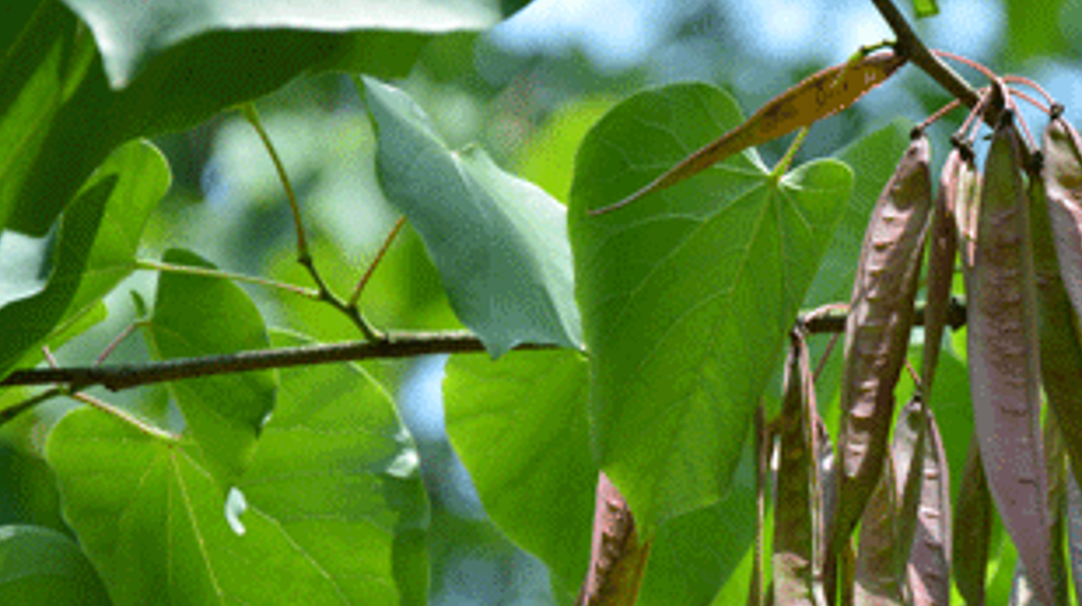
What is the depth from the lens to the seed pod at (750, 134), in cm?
137.2
